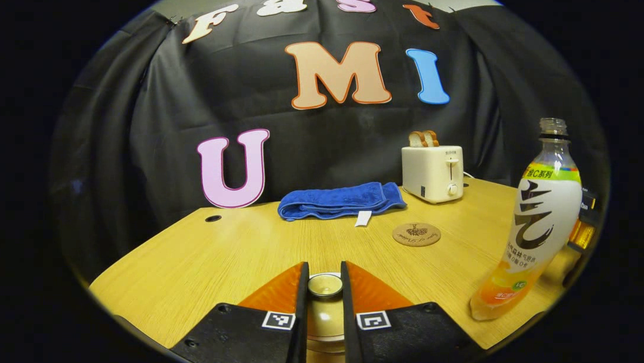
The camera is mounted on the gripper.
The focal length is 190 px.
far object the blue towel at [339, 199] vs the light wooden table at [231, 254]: the blue towel
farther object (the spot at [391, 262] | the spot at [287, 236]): the spot at [287, 236]
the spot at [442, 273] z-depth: 19 cm
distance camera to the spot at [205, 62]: 47 cm
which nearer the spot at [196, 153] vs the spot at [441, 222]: the spot at [441, 222]
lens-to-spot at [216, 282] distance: 21 cm
